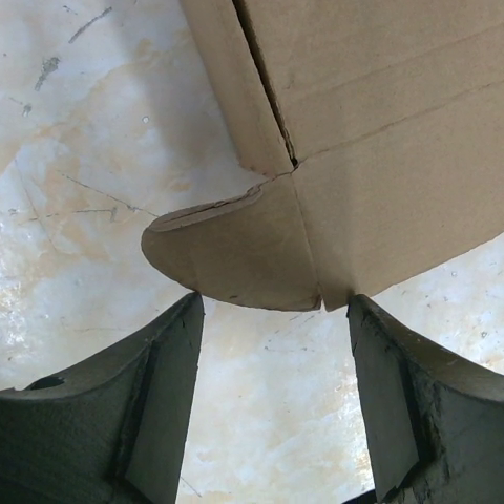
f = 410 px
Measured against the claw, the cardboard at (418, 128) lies right.
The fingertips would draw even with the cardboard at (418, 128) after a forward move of 0.038 meters.
